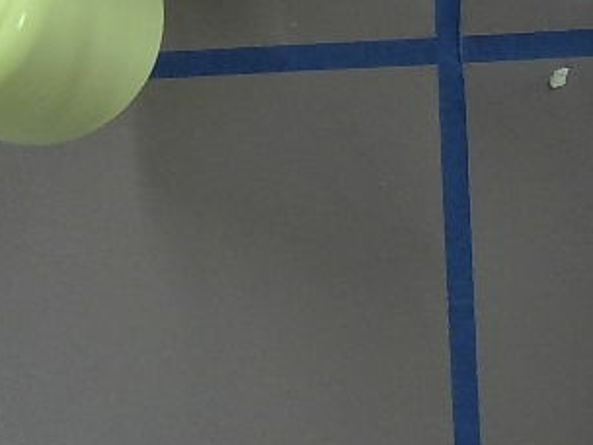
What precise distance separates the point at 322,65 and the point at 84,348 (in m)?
0.14

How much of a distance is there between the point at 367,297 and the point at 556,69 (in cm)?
10.9

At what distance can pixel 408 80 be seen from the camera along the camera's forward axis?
32.9cm

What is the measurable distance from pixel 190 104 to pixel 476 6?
0.11m

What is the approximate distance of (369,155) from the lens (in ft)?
1.09

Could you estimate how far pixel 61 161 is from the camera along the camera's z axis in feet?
1.11

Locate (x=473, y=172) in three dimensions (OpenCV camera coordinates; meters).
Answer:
(0.065, -0.018, 0.331)

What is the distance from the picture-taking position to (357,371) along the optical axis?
34.0 cm

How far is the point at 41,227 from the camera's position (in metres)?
0.34

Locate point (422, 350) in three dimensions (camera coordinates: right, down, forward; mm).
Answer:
(47, 47, 338)

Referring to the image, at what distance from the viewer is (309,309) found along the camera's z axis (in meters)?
0.34

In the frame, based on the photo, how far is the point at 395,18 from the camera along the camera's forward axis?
327mm

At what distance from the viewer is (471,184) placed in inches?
13.05

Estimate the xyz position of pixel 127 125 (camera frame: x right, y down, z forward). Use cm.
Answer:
(-6.2, -3.6, 33.6)

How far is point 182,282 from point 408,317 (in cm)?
8.5

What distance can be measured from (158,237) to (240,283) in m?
0.04

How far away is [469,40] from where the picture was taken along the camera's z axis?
32.6 cm

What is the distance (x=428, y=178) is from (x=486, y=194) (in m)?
0.02
